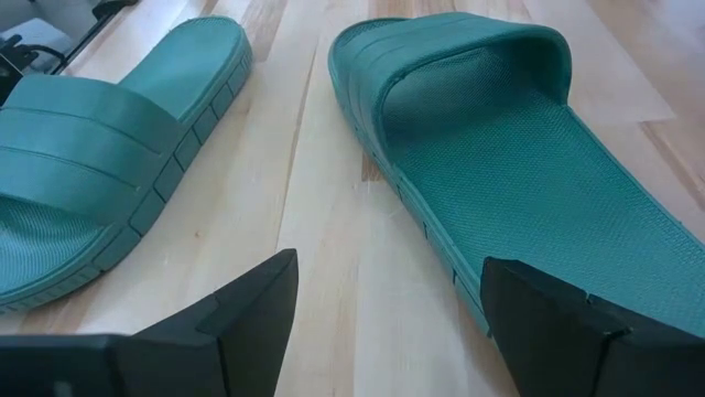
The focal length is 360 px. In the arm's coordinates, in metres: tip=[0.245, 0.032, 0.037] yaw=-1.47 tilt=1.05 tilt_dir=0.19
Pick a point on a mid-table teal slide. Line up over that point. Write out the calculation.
Mid-table teal slide: pixel (497, 165)
Going straight down, the gripper lands at: (399, 326)
Gap right in the image ~ 0.053 m
Gap up in the image ~ 0.063 m
Image right, in the arm's axes = (cos(yaw), sin(yaw)) = (cos(-1.47), sin(-1.47)) = (0.101, -0.995)
Image up, in the arm's axes = (-sin(yaw), cos(yaw)) = (0.995, 0.101)
Move = gap right * image right + gap up * image up = 0.053 * (0.101, -0.995) + 0.063 * (0.995, 0.101) = (0.068, -0.046) m
Target = tip + move = (0.245, 0.032) + (0.068, -0.046) = (0.313, -0.014) m
Distance to move = sqrt(0.068**2 + (-0.046)**2) = 0.082 m
Lined up before moving (within 0.02 m)? 0.082 >= 0.02, so no
